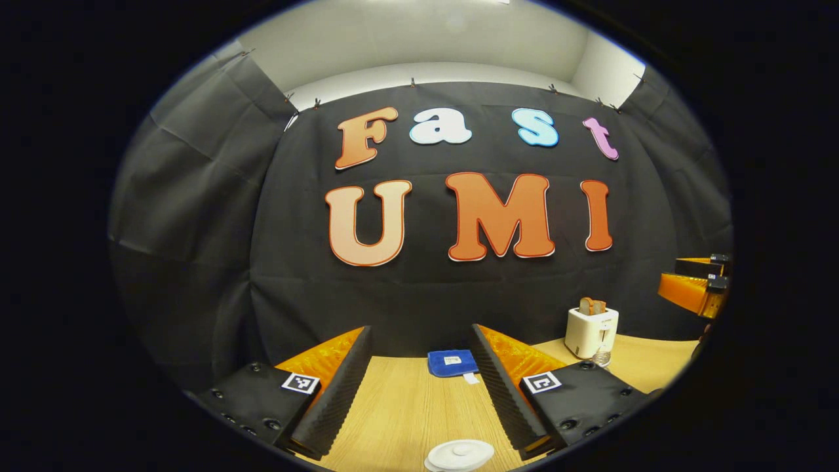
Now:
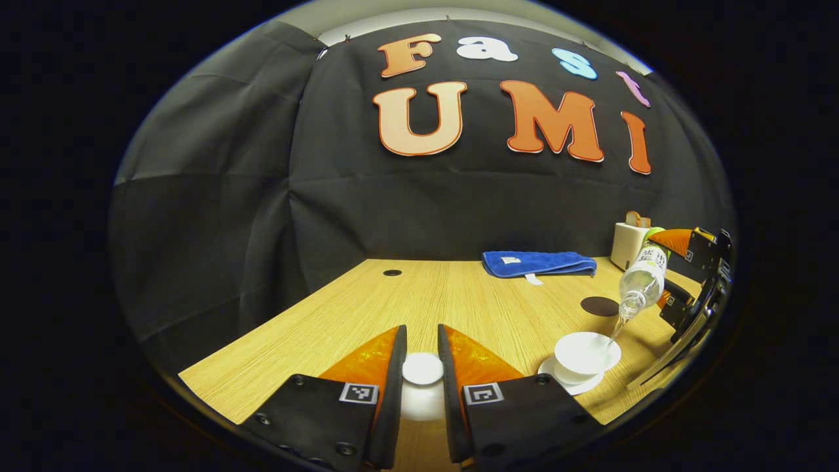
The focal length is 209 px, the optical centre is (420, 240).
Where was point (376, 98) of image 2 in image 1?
[328, 196]
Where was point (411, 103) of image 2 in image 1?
[359, 205]
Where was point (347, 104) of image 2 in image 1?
[303, 197]
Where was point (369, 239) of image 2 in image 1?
[323, 335]
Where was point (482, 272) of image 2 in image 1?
[424, 371]
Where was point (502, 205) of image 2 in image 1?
[444, 311]
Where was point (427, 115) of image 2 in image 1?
[373, 220]
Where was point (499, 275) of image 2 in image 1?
[439, 375]
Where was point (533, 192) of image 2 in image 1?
[476, 296]
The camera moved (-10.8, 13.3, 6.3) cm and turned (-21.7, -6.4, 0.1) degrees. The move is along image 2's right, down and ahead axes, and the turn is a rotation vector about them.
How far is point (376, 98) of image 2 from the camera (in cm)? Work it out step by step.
Match in image 1: (328, 196)
Lens distortion: too large to triangulate
Depth: about 56.0 cm
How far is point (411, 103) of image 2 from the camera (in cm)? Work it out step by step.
Match in image 1: (359, 205)
Lens distortion: too large to triangulate
Depth: about 55.6 cm
